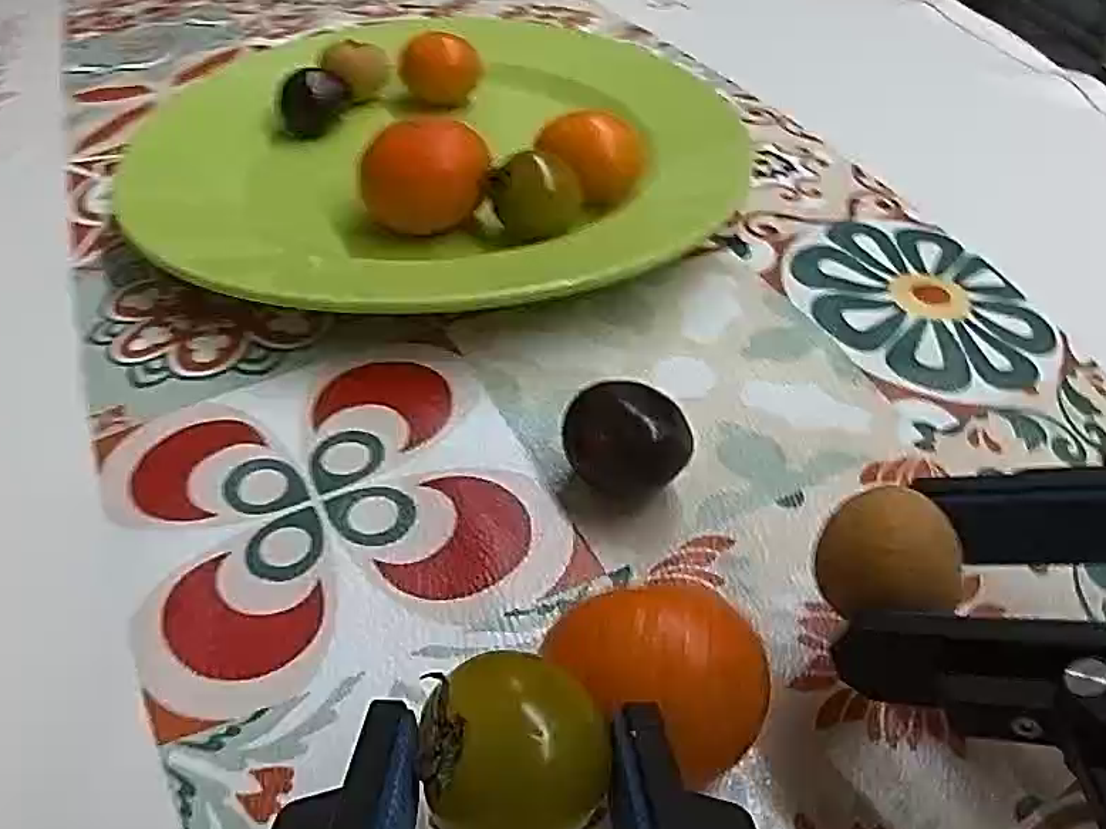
- Cropping away the lower part of the picture bit by bit, which of the orange at <671, 678> or the dark plum is the last to remain?
- The dark plum
- With view-space z negative in front of the camera, would the green tomato at <513, 750> or the dark plum have a z of greater magnitude? Answer the dark plum or the green tomato at <513, 750>.
- The dark plum
- Would the camera flash's light be weaker by the time it reached the dark plum than at the green tomato at <513, 750>?
- Yes
- If the green plate at <239, 236> were shoved to the right across the picture, would it head toward the edge or the middle?
- The middle
- Which side should I shove the green plate at <239, 236> from, left or right, so it slides out of the frame across the more distant side edge?
- Left
